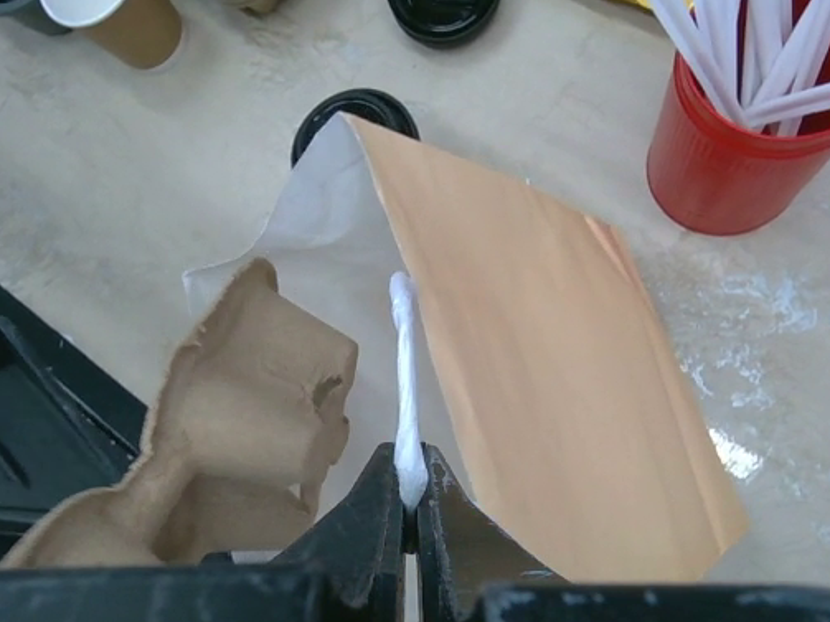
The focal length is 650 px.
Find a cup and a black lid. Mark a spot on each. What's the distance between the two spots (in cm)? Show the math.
Cup: at (121, 10), depth ≈ 49.8 cm
Black lid: at (441, 7), depth ≈ 50.4 cm
Gap across the image ≈ 24.9 cm
Depth gap = 50.4 - 49.8 = 0.6 cm
Total distance = sqrt(gap across the image^2 + depth gap^2) = sqrt(24.9^2 + 0.6^2) = 24.9 cm
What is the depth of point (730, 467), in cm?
44.4
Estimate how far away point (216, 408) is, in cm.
19.0
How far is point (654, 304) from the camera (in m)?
0.47
